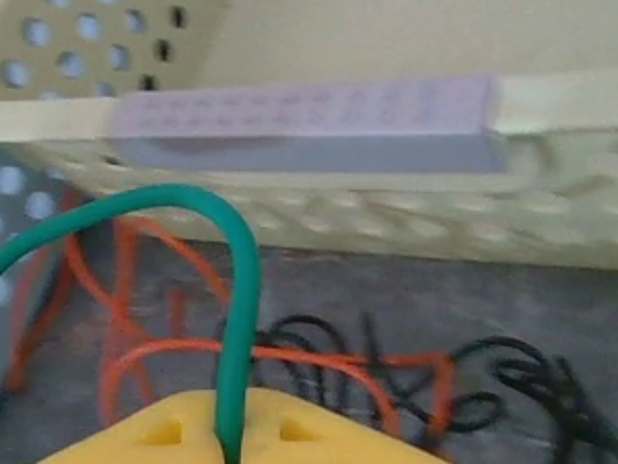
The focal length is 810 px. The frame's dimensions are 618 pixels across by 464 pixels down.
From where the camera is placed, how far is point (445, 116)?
12.6 centimetres

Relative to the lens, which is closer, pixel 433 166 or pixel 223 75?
pixel 433 166

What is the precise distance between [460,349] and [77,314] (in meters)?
0.122

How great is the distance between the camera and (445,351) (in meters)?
0.199

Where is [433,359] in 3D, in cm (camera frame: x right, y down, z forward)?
(2.9, 2.9, 19.8)

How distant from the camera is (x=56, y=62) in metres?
0.223

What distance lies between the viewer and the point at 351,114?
13.4cm

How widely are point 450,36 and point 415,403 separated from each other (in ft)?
0.353

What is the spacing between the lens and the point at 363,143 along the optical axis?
0.134m

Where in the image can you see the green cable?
[242, 320]

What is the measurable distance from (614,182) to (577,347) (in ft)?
0.172

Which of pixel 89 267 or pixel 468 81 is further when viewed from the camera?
pixel 89 267

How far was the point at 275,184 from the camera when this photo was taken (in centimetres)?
17.9

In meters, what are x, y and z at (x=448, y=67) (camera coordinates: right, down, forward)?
(0.040, -0.048, 0.234)

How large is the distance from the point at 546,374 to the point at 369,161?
7.4 centimetres

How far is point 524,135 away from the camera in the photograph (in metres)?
0.123

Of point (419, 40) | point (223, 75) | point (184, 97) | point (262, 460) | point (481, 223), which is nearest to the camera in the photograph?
point (262, 460)

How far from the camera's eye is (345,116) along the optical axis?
0.440 ft
